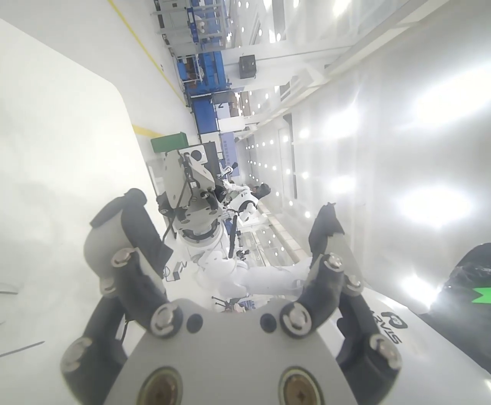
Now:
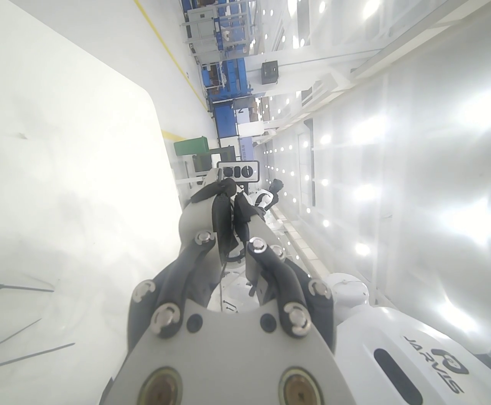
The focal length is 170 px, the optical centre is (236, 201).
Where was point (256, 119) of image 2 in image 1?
[236, 114]
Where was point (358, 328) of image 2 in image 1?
hidden
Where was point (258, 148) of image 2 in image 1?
[240, 144]
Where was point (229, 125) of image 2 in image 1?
[209, 121]
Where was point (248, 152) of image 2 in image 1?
[230, 148]
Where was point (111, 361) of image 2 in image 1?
hidden
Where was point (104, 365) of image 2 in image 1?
hidden
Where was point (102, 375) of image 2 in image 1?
hidden
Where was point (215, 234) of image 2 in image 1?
moved
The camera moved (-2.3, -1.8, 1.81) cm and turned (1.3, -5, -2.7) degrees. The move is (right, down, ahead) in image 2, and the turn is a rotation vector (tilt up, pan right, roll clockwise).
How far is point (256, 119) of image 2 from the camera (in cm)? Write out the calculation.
In image 1: (236, 114)
Lens distortion: small
Corrected for the turn = (236, 114) rotated by (-1.3, 5, 2.7) degrees = (255, 119)
Shift in x = 255 - 256 = -1 px, too small to triangulate
Depth: about 628.7 cm
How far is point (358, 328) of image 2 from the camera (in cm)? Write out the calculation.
In image 1: hidden, so can't triangulate
Depth: about 34.3 cm
